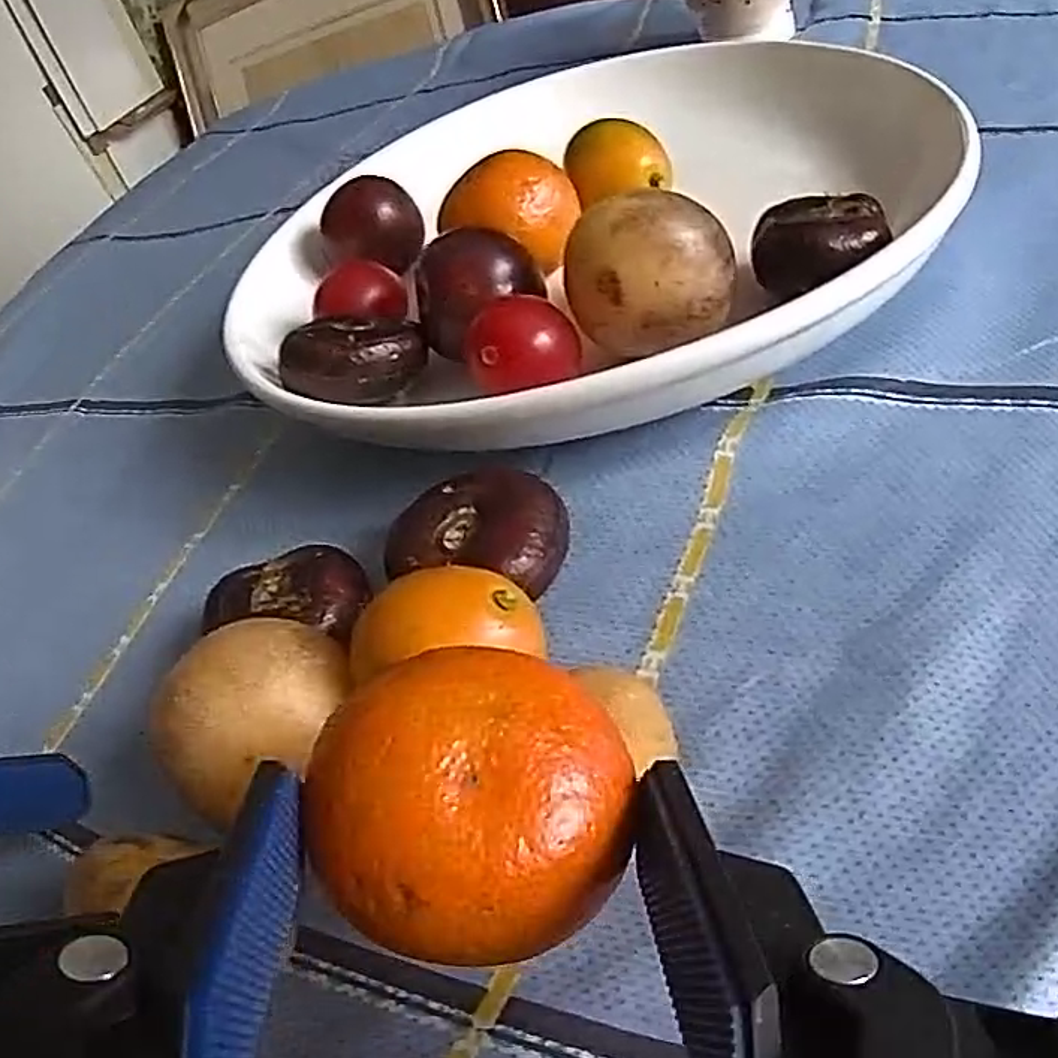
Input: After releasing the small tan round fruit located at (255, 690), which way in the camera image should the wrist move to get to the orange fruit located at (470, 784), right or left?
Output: right
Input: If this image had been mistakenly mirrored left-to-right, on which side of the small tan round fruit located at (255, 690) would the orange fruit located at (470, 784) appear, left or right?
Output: left
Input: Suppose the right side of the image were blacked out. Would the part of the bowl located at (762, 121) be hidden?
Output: yes
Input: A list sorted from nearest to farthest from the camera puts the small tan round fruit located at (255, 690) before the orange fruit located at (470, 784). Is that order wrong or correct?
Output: wrong
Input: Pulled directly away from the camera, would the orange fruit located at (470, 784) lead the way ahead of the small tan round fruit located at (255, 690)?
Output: no
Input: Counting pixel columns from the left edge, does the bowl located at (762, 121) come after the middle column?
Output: yes
